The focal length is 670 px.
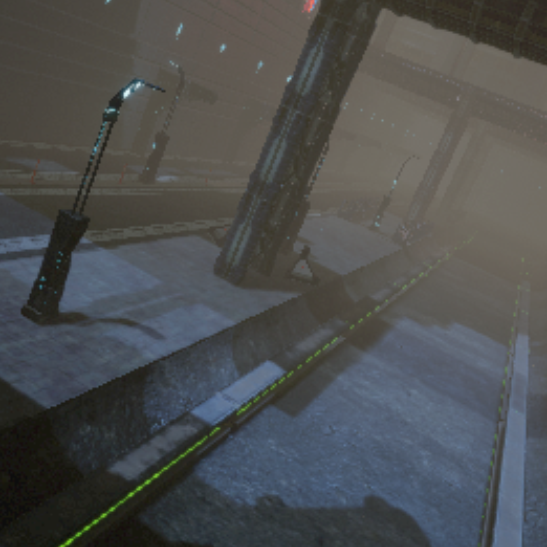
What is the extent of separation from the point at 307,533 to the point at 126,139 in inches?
1096

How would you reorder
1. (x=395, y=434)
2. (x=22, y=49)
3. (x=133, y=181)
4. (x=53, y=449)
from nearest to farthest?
1. (x=53, y=449)
2. (x=395, y=434)
3. (x=22, y=49)
4. (x=133, y=181)

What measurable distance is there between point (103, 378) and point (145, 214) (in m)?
13.5

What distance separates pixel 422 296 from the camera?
3758 centimetres

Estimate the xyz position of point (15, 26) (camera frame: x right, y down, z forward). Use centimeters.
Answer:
(-1021, -984, 2582)

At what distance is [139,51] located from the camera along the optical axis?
33.6m

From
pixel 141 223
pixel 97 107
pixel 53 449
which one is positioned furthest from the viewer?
pixel 97 107

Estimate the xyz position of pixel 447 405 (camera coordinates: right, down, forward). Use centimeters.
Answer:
(588, 440, 2317)

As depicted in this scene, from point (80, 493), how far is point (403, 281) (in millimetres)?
26847

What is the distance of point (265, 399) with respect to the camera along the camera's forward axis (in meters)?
17.6

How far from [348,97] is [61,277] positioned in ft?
192

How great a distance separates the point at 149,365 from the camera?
15.0m

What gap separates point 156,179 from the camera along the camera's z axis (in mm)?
33109

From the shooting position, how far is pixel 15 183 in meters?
23.1

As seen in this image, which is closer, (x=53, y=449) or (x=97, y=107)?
(x=53, y=449)

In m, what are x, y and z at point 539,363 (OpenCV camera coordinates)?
(12.73, 4.20, 32.62)

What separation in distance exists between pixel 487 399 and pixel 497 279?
31278mm

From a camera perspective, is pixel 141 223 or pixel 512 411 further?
pixel 141 223

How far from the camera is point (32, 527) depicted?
973 centimetres

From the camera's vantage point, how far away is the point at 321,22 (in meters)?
20.2

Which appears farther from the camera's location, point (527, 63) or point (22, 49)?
point (527, 63)

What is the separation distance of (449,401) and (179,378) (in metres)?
11.4

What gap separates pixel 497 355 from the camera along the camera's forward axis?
32152mm
